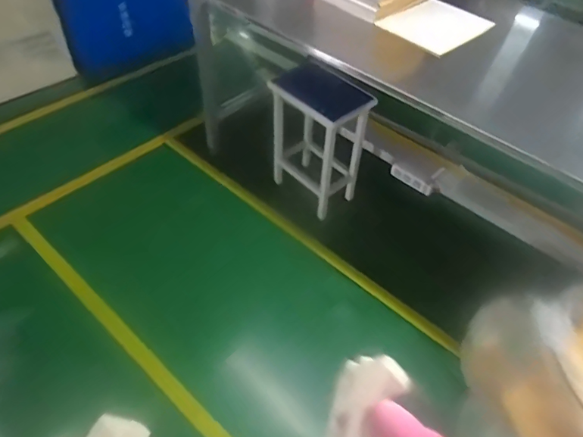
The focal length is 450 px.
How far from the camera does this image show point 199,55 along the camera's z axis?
6.146 ft

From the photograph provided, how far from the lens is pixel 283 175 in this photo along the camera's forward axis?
2024 millimetres

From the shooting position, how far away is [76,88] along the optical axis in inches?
103.15

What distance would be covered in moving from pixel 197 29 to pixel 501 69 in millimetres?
1256

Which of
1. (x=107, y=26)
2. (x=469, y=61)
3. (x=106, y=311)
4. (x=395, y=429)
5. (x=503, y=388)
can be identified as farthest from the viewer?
(x=107, y=26)

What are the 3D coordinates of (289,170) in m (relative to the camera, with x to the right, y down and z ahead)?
(-0.007, -0.207, 1.912)

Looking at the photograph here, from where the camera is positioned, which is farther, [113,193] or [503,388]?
[113,193]

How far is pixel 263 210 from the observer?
193.5 cm

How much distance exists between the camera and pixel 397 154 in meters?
1.773

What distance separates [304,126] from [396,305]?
82.4cm

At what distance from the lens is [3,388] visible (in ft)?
4.530

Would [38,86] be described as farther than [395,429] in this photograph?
Yes

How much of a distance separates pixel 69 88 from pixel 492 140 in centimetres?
239.0

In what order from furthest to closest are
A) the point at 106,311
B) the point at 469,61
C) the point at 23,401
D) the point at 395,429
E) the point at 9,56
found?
1. the point at 9,56
2. the point at 469,61
3. the point at 106,311
4. the point at 23,401
5. the point at 395,429

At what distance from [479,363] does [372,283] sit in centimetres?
55.7

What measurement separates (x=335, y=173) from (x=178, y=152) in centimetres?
77.5

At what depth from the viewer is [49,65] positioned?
247.0cm

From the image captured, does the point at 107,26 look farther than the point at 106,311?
Yes

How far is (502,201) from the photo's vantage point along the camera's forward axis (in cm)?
161.0

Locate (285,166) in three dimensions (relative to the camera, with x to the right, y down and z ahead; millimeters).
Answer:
(-26, -221, 1925)

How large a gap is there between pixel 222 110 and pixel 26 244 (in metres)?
0.936

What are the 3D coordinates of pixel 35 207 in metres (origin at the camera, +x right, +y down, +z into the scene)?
(-1.058, -0.046, 1.918)

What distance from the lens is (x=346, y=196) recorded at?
1956 millimetres
